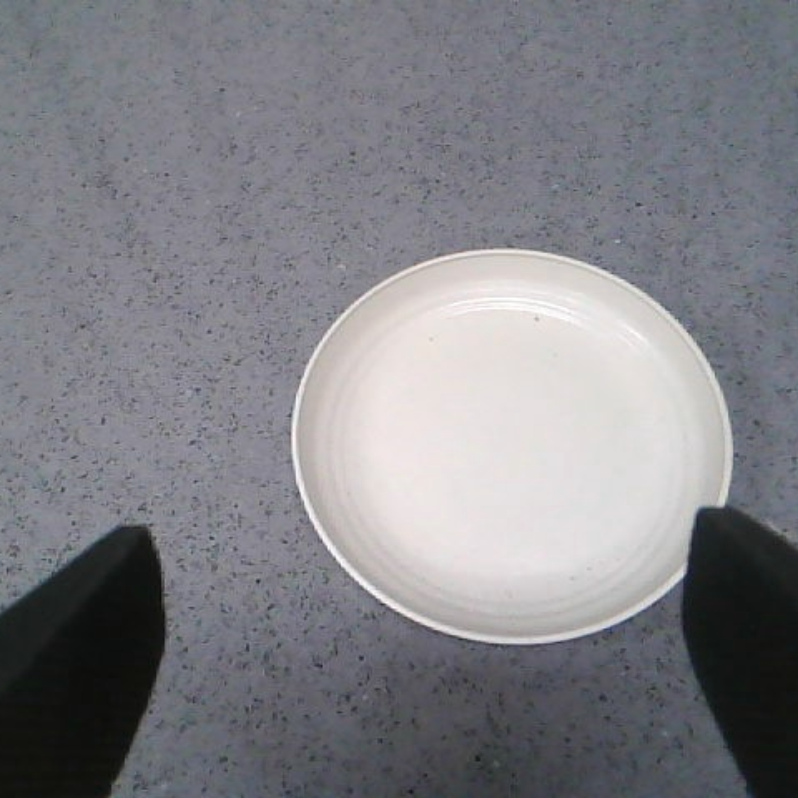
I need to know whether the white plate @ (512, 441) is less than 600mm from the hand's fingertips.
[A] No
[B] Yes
[B]
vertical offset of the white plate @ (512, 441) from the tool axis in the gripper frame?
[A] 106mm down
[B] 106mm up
[A]
